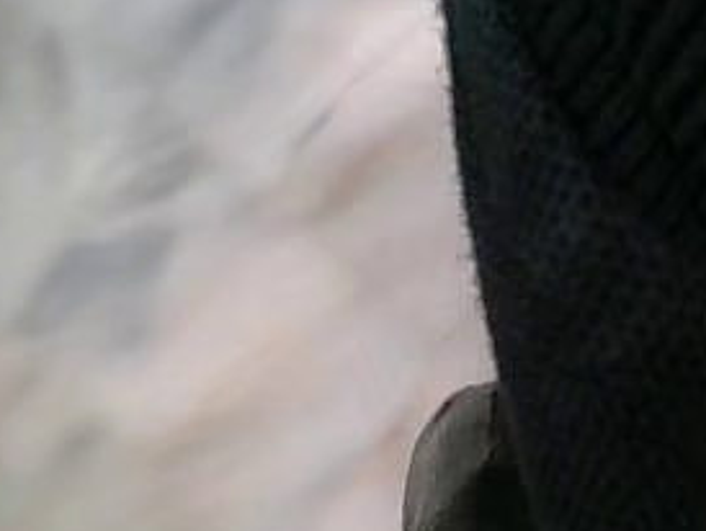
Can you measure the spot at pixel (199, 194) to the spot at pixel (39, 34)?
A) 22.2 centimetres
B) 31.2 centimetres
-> A)
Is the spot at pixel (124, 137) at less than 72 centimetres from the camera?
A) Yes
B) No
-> B)
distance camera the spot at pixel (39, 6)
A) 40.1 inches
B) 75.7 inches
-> A)
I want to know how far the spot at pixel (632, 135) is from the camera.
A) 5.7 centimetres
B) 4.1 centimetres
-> A)
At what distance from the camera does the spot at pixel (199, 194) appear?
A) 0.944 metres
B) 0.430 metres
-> A)
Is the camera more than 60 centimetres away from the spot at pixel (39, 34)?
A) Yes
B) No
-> A)
